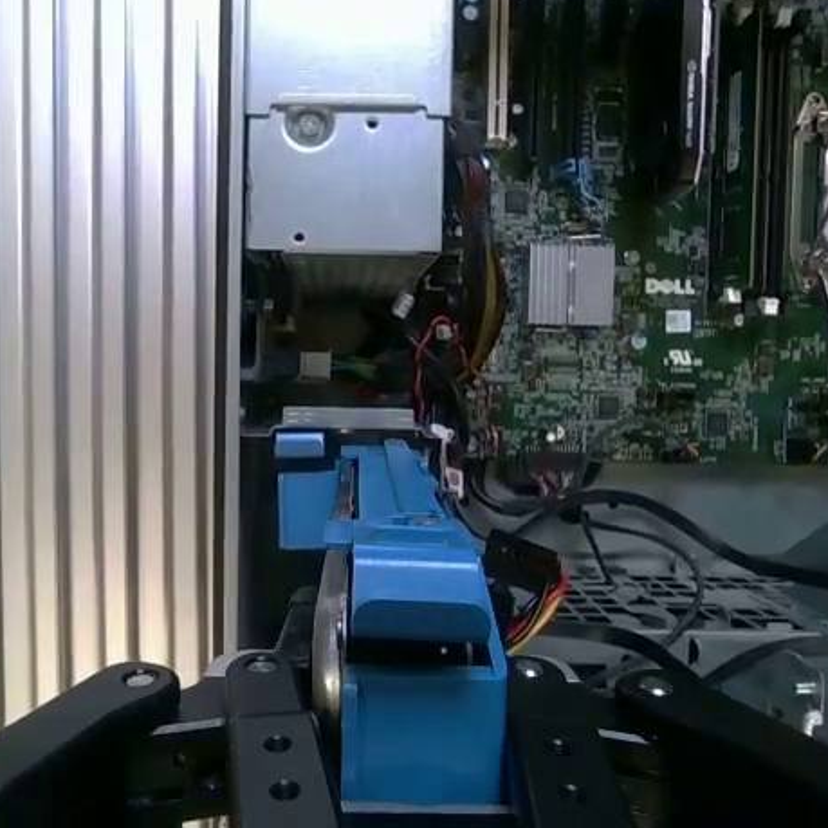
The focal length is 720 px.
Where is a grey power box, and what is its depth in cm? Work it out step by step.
Location: (349, 42)
Opposite edges: (248, 127), (444, 127)
Size in the image = 444 - 248 = 196 px
Actual size ≈ 6.2 cm
Depth = focal length × actual size / size in the image = 720 × 6.2 / 196 = 22.8 cm
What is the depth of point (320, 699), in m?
0.106
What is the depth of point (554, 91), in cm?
36.6
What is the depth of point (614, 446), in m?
0.377
